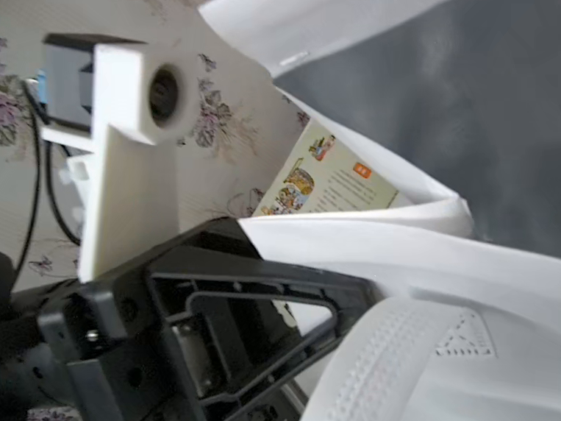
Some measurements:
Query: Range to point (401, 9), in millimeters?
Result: 134 mm
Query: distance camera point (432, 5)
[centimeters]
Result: 13 cm
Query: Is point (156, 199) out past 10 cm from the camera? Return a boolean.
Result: true
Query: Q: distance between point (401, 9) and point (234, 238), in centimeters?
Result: 10 cm
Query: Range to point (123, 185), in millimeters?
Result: 201 mm
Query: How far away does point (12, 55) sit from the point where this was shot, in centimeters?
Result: 54 cm
